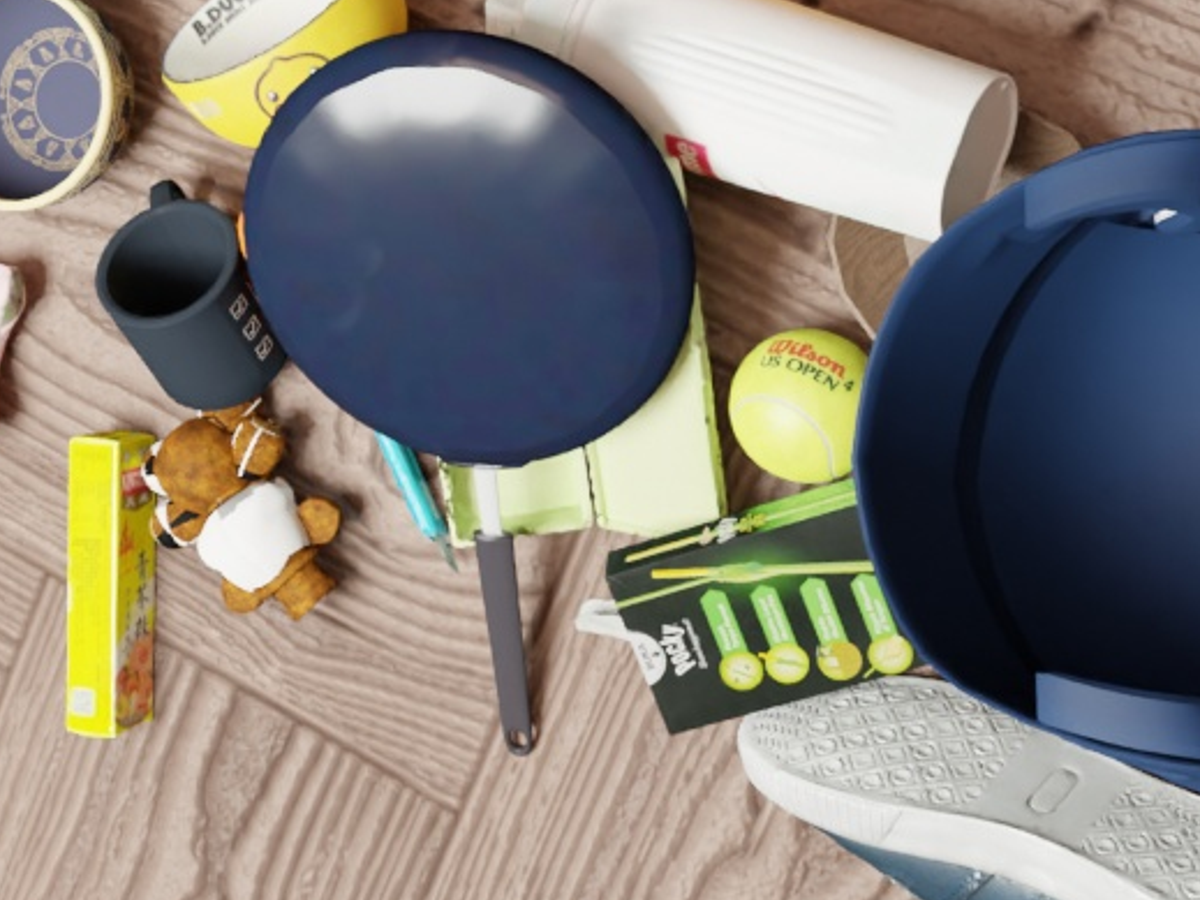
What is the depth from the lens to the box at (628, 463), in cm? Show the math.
Edge pixels: (438, 471), (724, 473)
Actual span across the view ~ 12.5 cm
Span in the image = sqrt((724 - 438)**2 + (473 - 471)**2) = 286 px
Focal length ~ 2120 px
Depth = focal length * actual span / span in the image = 2120 * 12.5 / 286 = 92.7 cm
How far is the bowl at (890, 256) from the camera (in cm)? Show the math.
Edge pixels: (841, 296), (1043, 116)
Actual span across the view ~ 11.4 cm
Span in the image = sqrt((1043 - 841)**2 + (296 - 116)**2) = 271 px
Depth = focal length * actual span / span in the image = 2120 * 11.4 / 271 = 89.2 cm
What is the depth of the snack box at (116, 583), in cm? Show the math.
Edge pixels: (114, 431), (109, 737)
Actual span across the view ~ 15.3 cm
Span in the image = sqrt((114 - 109)**2 + (737 - 431)**2) = 306 px
Depth = focal length * actual span / span in the image = 2120 * 15.3 / 306 = 106.0 cm
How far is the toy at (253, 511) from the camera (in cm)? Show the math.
Edge pixels: (176, 425), (310, 611)
Actual span across the view ~ 11.0 cm
Span in the image = sqrt((310 - 176)**2 + (611 - 425)**2) = 229 px
Depth = focal length * actual span / span in the image = 2120 * 11.0 / 229 = 101.8 cm
